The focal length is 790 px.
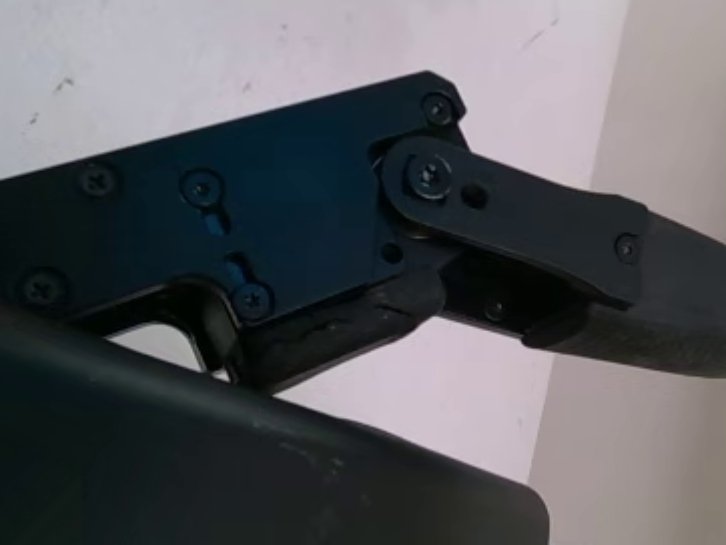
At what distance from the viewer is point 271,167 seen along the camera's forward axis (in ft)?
0.28

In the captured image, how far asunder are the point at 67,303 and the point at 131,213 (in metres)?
0.01

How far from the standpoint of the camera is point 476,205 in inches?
3.49

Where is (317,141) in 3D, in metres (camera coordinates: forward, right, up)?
(0.086, -0.005, 0.014)

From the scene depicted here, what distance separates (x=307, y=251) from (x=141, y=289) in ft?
0.05

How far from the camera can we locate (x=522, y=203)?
0.09 meters

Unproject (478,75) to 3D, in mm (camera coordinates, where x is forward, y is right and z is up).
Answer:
(485, 71, 122)

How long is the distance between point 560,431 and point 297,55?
1.240ft

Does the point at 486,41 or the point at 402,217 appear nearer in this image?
the point at 402,217

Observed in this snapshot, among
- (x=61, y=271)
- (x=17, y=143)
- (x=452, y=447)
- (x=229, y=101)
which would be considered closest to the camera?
(x=61, y=271)

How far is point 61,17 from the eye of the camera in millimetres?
244

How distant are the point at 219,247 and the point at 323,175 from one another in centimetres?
1.3

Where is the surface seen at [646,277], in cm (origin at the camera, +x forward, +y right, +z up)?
(9.0, 3.4, -0.1)

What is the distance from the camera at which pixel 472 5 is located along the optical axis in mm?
472

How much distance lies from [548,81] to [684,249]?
52.8cm

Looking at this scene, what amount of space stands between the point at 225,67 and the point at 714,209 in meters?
0.45

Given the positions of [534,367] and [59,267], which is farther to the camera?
[534,367]

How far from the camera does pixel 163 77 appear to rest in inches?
10.97

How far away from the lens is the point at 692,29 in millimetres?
690

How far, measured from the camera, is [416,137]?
0.09 metres

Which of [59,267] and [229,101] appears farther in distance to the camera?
[229,101]

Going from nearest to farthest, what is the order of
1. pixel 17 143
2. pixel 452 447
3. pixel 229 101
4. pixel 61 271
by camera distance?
pixel 61 271 < pixel 17 143 < pixel 229 101 < pixel 452 447

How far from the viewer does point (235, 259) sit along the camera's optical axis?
81 millimetres
